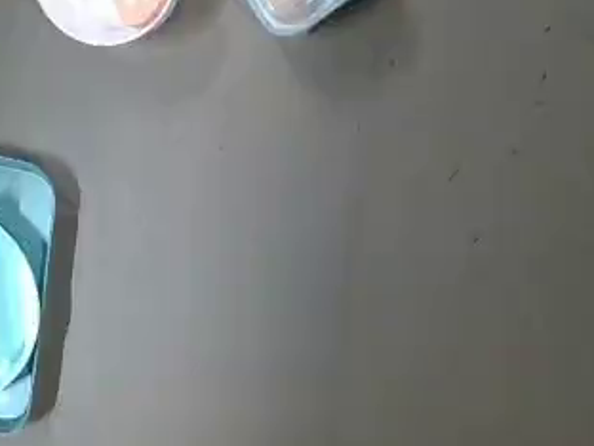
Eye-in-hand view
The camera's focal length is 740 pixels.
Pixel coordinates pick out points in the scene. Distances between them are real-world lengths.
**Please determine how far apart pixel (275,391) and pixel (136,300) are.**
Approximately 14.5 cm.

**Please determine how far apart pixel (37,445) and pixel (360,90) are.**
Approximately 43.1 cm.

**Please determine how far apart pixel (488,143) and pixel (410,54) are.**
Approximately 9.4 cm.

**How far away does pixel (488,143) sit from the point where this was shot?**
59.0 cm or so.

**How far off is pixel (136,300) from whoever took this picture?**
Its depth is about 64.2 cm.

